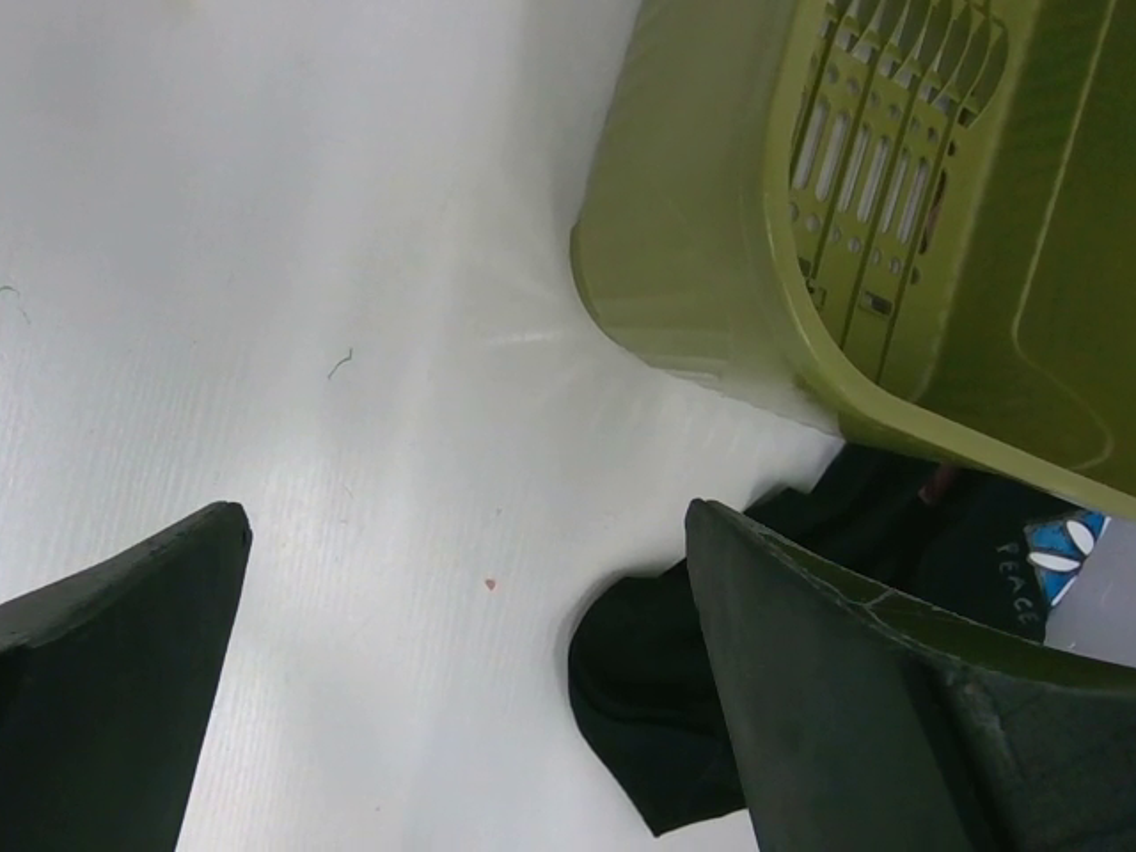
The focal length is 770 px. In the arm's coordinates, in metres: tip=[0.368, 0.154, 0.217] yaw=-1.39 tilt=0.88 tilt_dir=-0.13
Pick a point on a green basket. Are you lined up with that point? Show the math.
Green basket: at (1001, 215)
Where the gripper would land if lowered vertically: (304, 438)
Offset right in the picture: about 0.384 m
Offset up in the picture: about 0.119 m
Picture right, in the arm's axes = (cos(yaw), sin(yaw)) = (cos(-1.39), sin(-1.39)) = (0.180, -0.984)
Picture up, in the arm's axes = (-sin(yaw), cos(yaw)) = (0.984, 0.180)
Move = offset right * picture right + offset up * picture up = 0.384 * (0.180, -0.984) + 0.119 * (0.984, 0.180) = (0.186, -0.356) m
Goal = tip + move = (0.368, 0.154) + (0.186, -0.356) = (0.554, -0.202) m
Length of the move = sqrt(0.186^2 + (-0.356)^2) = 0.402 m
Lined up (within 0.02 m)? 0.402 >= 0.02, so no
